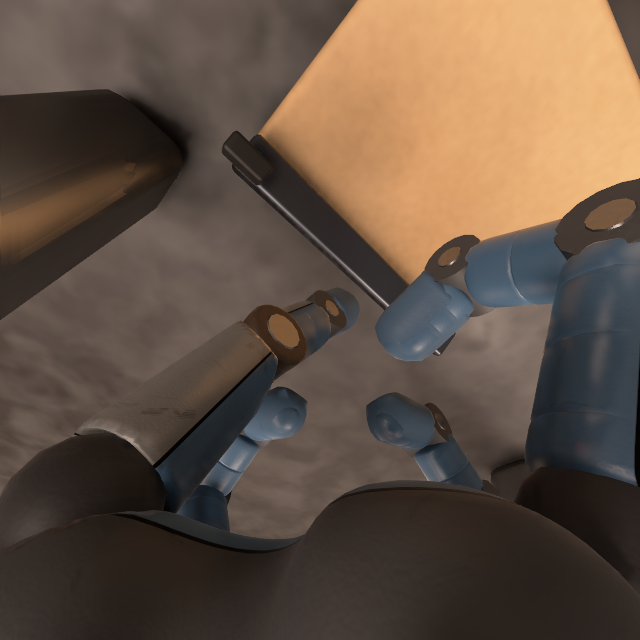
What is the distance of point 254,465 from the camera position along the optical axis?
378 millimetres

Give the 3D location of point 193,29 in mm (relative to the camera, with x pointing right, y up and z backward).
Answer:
(-58, 134, -153)

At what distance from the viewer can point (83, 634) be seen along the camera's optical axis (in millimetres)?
33

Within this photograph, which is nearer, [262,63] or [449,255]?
[449,255]

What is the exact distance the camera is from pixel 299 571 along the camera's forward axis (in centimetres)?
3.1

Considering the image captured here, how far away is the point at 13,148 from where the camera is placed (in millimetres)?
99

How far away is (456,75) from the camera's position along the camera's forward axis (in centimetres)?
13.8

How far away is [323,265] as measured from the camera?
221 millimetres

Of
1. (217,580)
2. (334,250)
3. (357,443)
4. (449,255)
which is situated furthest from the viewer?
(357,443)

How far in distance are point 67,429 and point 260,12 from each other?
411 mm

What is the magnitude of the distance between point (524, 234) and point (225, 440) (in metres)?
0.089

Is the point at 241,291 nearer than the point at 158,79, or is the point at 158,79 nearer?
the point at 158,79

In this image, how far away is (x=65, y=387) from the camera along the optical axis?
31.4cm

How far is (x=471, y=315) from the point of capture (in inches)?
4.35

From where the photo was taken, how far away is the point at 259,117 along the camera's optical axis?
172 millimetres

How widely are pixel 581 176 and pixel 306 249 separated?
0.147 m

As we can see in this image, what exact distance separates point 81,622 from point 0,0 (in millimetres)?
244

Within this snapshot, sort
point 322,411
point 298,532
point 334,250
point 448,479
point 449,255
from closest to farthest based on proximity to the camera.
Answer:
point 449,255 < point 448,479 < point 334,250 < point 322,411 < point 298,532

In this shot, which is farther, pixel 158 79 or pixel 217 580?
pixel 158 79

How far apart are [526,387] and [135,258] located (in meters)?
0.320

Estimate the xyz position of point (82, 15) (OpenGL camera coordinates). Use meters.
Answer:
(-0.109, 0.140, -0.152)

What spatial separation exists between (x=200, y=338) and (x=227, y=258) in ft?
0.261

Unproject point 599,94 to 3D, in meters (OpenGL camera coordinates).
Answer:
(0.117, 0.095, -0.139)
